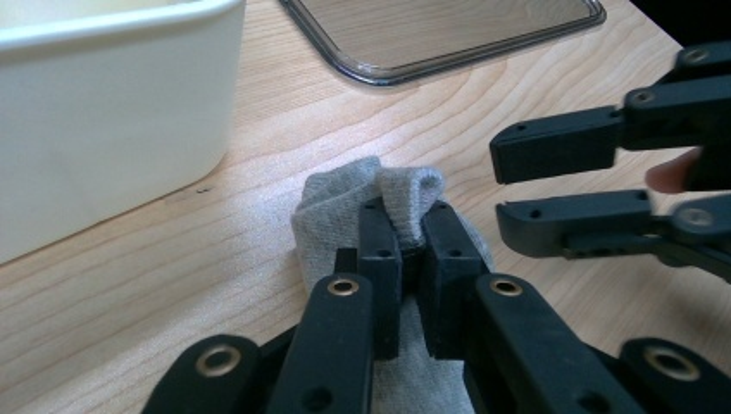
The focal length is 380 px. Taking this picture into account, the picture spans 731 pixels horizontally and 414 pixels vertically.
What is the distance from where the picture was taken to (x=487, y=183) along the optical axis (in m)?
0.191

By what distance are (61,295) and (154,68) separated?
7.8cm

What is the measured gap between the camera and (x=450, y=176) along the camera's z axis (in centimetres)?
18.5

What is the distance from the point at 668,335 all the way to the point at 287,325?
18.4cm

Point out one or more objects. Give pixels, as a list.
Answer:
- grey sock (345, 202)

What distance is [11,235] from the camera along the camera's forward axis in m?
0.099

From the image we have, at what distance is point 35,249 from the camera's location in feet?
0.362

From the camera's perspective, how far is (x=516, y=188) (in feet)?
0.642

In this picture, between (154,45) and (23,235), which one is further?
(23,235)

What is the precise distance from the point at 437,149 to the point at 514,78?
9.9cm

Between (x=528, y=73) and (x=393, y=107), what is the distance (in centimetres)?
11.9

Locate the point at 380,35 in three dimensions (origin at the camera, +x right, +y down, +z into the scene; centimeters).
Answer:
(0.8, -10.2, 22.0)

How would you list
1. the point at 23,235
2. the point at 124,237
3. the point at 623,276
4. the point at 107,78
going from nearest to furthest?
the point at 107,78 → the point at 23,235 → the point at 124,237 → the point at 623,276

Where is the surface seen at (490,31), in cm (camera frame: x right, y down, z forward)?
(8.8, -12.4, 26.4)

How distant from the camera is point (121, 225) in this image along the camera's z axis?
12.6 centimetres

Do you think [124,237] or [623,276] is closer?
[124,237]

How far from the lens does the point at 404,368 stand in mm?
86

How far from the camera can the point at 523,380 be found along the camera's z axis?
47 millimetres
